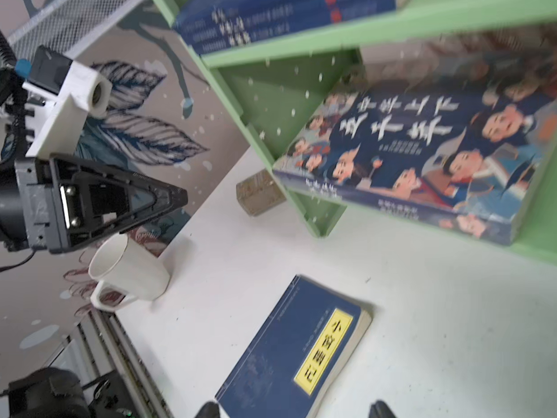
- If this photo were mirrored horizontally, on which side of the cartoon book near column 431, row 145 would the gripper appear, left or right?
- right
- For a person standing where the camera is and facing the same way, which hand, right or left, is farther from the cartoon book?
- left
